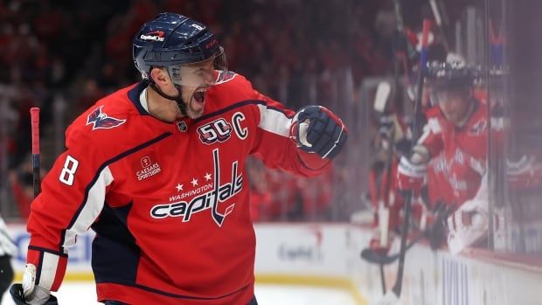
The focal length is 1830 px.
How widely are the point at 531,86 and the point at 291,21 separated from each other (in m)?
13.1

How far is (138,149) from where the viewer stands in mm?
4359

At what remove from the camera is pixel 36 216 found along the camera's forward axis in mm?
4309

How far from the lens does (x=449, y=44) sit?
18.4ft

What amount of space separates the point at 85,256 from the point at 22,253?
1.60ft

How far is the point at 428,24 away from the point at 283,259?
7787 mm

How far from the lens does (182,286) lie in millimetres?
4598

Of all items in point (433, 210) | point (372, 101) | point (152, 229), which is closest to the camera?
point (152, 229)

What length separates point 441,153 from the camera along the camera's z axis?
19.2 ft

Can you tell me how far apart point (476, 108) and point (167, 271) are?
3.43ft

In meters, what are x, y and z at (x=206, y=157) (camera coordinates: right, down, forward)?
(-0.16, 0.01, 4.54)

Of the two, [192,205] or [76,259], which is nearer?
[192,205]

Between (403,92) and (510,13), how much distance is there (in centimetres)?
311

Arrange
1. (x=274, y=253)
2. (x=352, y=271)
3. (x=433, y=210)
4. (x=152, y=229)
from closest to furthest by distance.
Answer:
(x=152, y=229) → (x=433, y=210) → (x=352, y=271) → (x=274, y=253)

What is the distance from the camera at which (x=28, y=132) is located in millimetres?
16156

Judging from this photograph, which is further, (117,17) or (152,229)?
(117,17)

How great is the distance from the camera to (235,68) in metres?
17.6

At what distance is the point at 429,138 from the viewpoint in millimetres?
6121

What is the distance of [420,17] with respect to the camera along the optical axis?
6.48 meters

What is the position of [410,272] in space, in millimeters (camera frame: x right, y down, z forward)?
(545, 468, 7145)

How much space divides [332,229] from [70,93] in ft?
9.57

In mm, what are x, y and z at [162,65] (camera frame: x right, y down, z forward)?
(-263, -211, 4406)

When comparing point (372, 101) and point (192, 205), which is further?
point (372, 101)
